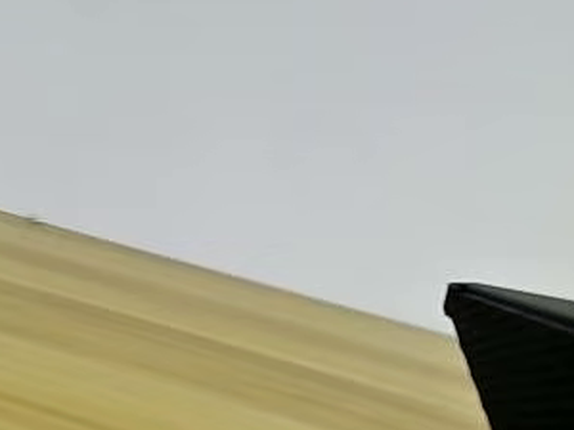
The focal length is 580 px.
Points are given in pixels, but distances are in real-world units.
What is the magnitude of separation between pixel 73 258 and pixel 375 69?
1.205ft

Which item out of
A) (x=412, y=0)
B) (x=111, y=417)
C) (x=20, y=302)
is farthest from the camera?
(x=412, y=0)

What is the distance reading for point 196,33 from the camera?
60.9 centimetres

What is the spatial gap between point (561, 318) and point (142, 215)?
0.613 meters

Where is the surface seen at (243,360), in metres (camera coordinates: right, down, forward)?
(-0.035, 0.121, 0.479)

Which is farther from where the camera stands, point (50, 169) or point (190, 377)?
point (50, 169)

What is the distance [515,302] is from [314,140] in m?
0.556

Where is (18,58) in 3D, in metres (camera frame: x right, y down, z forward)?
(-0.297, -0.176, 0.613)

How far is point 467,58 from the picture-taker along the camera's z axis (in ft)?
2.015

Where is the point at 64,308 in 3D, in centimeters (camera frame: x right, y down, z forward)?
(-18.8, 8.0, 46.7)

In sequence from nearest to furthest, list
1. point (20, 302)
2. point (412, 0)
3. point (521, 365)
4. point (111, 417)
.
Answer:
1. point (521, 365)
2. point (111, 417)
3. point (20, 302)
4. point (412, 0)

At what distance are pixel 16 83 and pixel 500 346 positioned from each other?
0.648m

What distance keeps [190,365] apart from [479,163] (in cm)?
36.9

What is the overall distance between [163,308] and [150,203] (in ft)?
0.531

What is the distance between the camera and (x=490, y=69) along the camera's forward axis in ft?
2.023

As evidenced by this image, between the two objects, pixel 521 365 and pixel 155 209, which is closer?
pixel 521 365

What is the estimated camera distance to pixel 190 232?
0.661 meters

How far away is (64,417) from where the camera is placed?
32.7 centimetres

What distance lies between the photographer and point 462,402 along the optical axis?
53.6 cm

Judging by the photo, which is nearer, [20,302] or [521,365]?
[521,365]

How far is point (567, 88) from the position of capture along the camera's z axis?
2.032ft

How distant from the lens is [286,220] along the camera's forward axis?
0.656m

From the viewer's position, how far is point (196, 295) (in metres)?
0.592
